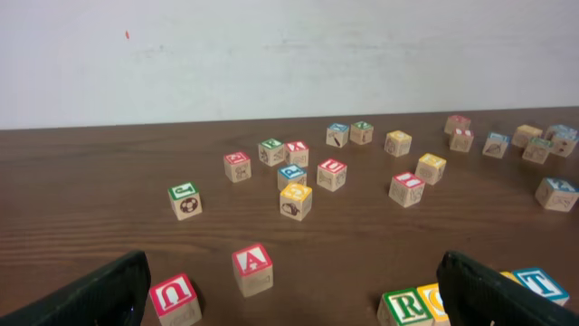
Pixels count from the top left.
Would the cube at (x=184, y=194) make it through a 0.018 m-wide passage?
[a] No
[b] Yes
a

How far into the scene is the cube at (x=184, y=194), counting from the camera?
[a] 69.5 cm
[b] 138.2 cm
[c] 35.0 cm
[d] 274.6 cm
c

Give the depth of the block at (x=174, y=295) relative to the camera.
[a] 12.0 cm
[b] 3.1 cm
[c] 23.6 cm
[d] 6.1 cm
c

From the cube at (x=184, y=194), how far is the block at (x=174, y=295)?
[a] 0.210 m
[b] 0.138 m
b

